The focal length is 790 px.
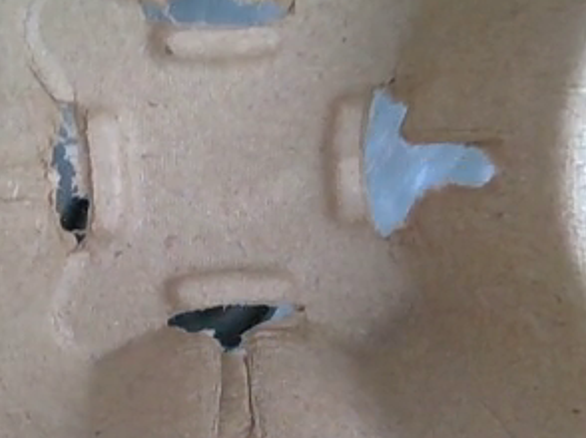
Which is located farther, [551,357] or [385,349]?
[385,349]

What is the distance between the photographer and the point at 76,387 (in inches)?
4.05

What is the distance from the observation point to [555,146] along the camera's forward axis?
3.34 inches

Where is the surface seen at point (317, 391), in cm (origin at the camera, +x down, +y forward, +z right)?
(2.2, 10.0, 0.3)

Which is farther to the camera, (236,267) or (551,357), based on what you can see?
(236,267)

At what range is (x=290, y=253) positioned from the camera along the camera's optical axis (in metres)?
0.114

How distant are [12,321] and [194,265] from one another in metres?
0.027

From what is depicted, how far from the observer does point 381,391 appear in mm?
103

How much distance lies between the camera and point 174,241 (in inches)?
4.42

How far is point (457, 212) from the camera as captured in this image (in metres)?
0.101

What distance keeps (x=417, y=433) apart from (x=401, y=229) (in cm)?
3.0

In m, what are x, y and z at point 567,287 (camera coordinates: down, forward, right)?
(0.008, 0.085, 0.029)

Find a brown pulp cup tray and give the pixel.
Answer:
[208,221]

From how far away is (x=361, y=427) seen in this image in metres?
0.097

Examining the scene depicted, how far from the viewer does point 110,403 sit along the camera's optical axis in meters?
0.101

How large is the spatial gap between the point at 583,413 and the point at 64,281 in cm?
6.8
